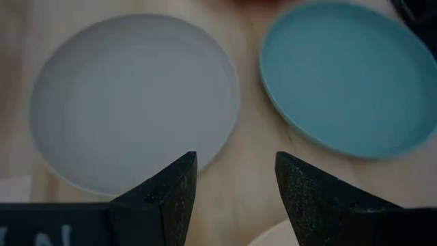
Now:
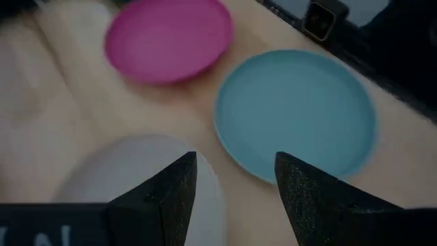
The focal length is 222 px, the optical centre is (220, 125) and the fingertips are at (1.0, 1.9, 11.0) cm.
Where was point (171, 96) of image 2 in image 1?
[225, 7]
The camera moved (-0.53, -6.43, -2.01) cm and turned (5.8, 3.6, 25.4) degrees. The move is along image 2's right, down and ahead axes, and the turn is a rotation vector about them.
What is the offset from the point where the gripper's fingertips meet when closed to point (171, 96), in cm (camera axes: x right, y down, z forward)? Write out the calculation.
Match in image 1: (225, 7)
Lens distortion: small
Corrected for the turn = (225, 7) rotated by (-5.8, -3.6, -25.4) degrees = (167, 45)
Disparity in y = 45 - 96 = -51 px
Pixels from centre = 45 - 125 = -80 px
Depth = (focal length · move down - pixels from centre · move ahead) / disparity = (222 · (-6.43) - (-80) · (-2.01)) / (-51) = (-1427.46 - 160.8) / (-51) = -1588.26 / (-51) = 31.1 cm
Right of the camera = (x - centre x) · depth / focal length = (171 - 220) · 31.1 / 222 = -6.9 cm
Down from the camera = (y - centre y) · depth / focal length = (96 - 125) · 31.1 / 222 = -4.1 cm
From the fingertips = (right, down, depth) - fingertips = (-6.9, -4.1, 31.1) - (1.0, 1.9, 11.0) = (-7.9, -6.0, 20.1) cm
Between the fingers? no
